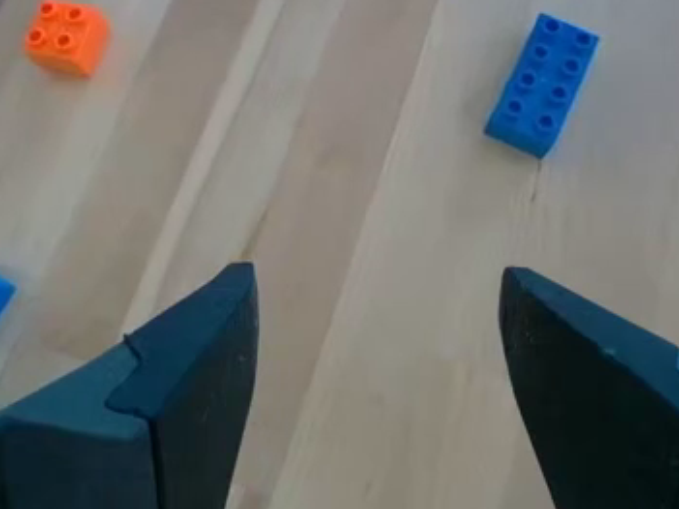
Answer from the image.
In which lateral direction, left or right, does the orange block sit relative to the gripper?

Looks like left.

Given the wrist camera frame, should the end effector be moved up or down to point directly at the orange block?

Shift up, then it points at the orange block.

What's the distance from my viewpoint to the orange block?

That's 327 mm.

